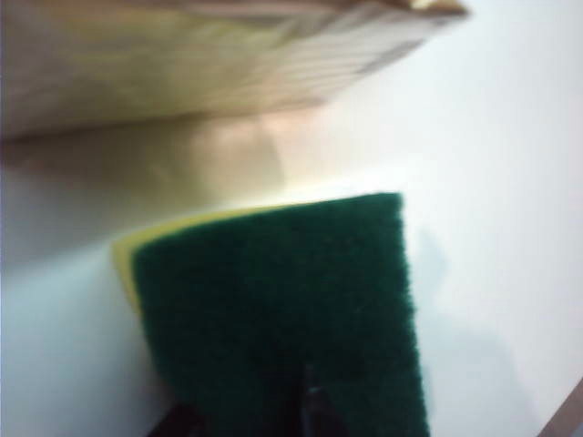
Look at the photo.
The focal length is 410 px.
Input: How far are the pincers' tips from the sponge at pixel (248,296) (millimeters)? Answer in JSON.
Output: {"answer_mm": 22}
